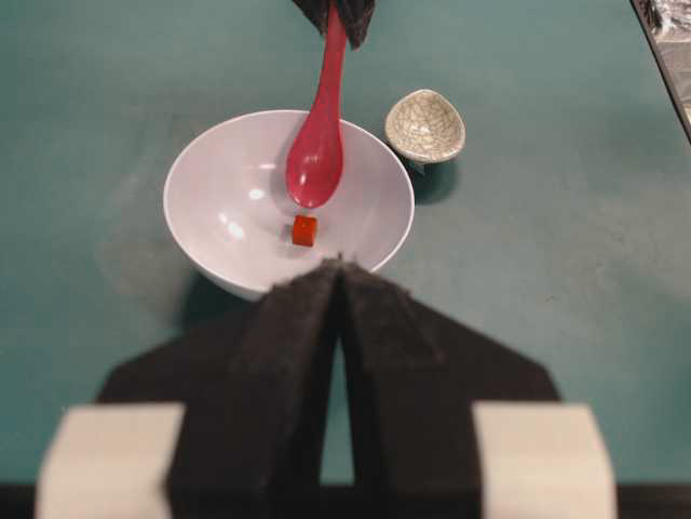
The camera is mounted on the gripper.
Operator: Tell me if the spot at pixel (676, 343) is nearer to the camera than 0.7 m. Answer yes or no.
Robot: yes
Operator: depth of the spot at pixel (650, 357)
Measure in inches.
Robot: About 16.2 in.
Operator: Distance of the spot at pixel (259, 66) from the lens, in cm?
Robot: Estimated at 58.0 cm.
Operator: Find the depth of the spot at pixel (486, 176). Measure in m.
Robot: Looks like 0.509 m.
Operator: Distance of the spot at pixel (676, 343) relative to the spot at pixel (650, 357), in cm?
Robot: ~2.3 cm
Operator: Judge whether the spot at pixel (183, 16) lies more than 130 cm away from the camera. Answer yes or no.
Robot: no
